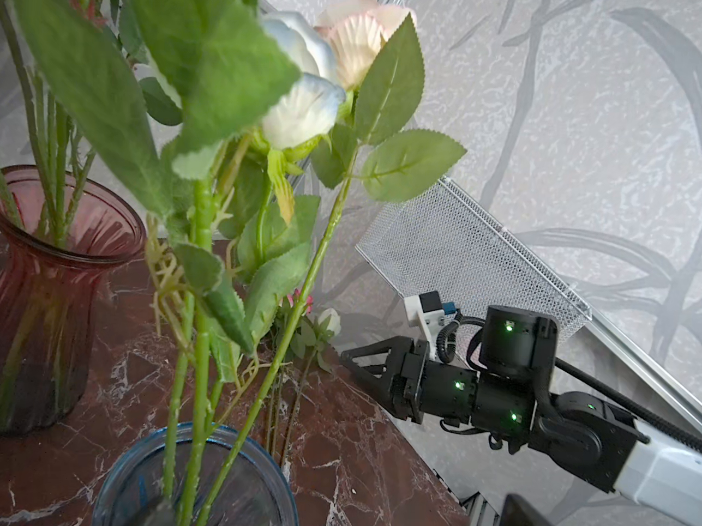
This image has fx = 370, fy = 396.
Q: Advance the TCP 5 inches along its approach direction: would it remain short of the red vase at [20, 372]?
Options: No | Yes
A: Yes
Q: The red vase at [20, 372], left or right of the fingertips, and how much?
Options: 10.5 inches right | 10.5 inches left
A: 10.5 inches left
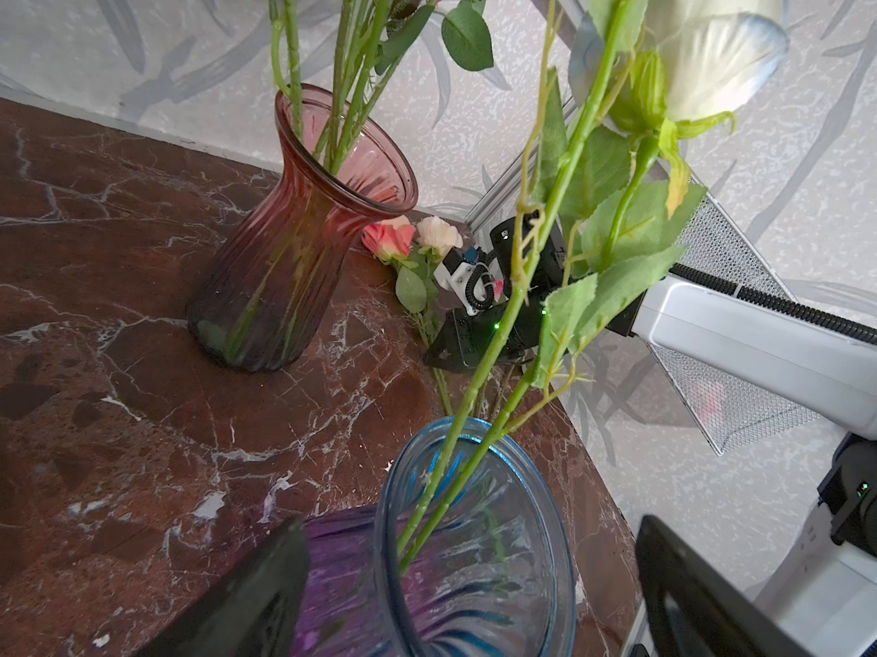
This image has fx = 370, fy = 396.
Q: Advance the TCP 5 inches along its approach direction: would it remain short of the red vase at [266, 288]?
Options: Yes | No
A: Yes
Q: The red vase at [266, 288], left or right of the fingertips, and how much?
Options: 6.3 inches right | 6.3 inches left
A: 6.3 inches left
